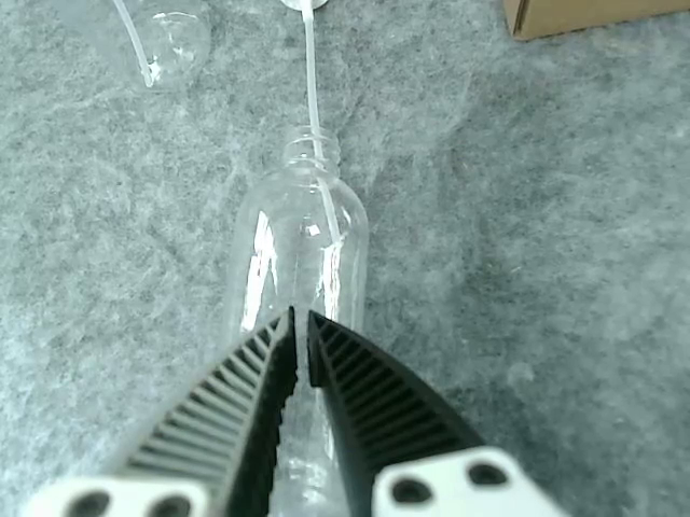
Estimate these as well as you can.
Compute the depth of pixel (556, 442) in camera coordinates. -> around 168 mm
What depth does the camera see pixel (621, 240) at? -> around 185 mm
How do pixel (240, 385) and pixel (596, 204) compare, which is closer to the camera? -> pixel (240, 385)
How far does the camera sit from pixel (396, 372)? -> around 106 mm
